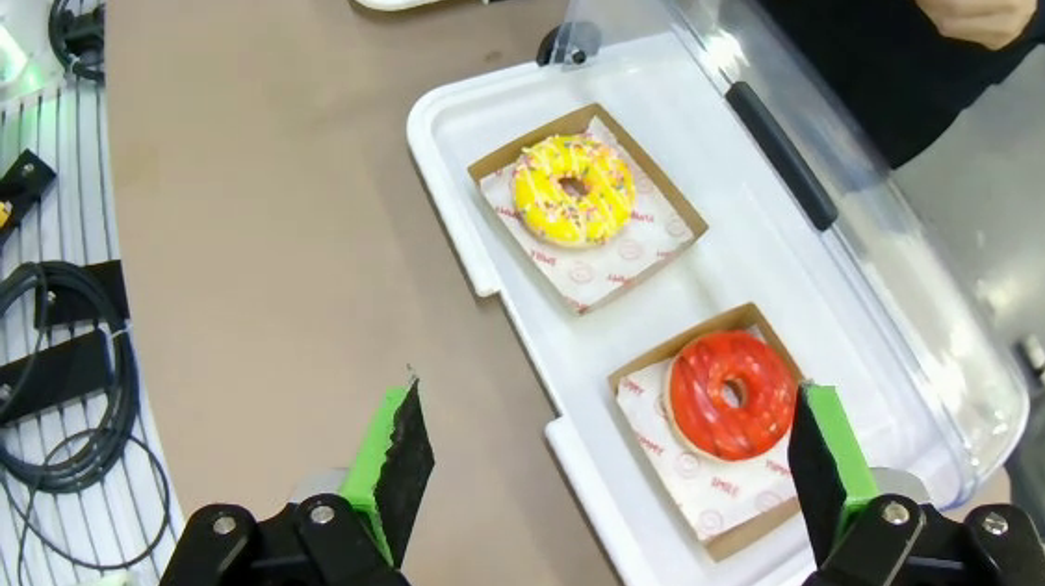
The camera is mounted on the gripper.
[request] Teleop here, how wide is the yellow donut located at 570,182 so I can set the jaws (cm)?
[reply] 9.4 centimeters.
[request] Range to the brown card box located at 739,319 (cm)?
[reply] 48.1 centimeters.
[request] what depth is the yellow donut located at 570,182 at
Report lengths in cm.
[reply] 50.9 centimeters.
